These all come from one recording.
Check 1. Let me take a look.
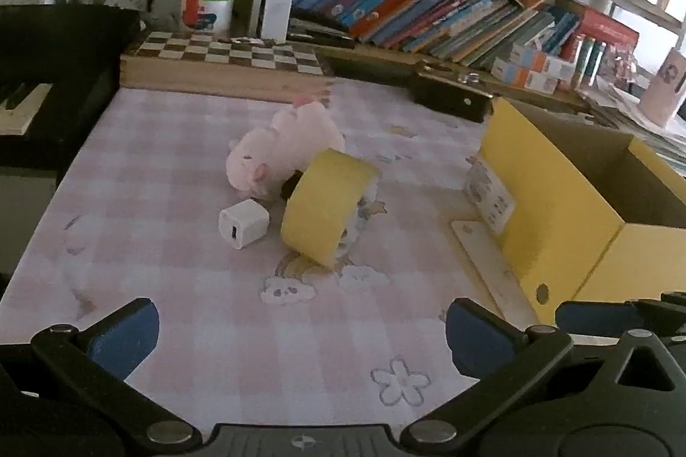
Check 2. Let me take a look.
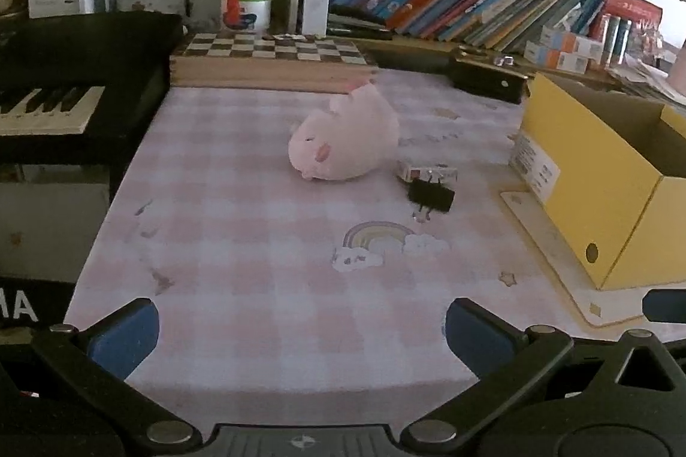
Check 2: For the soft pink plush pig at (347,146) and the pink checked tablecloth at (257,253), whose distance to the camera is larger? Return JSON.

{"estimate": "soft pink plush pig"}

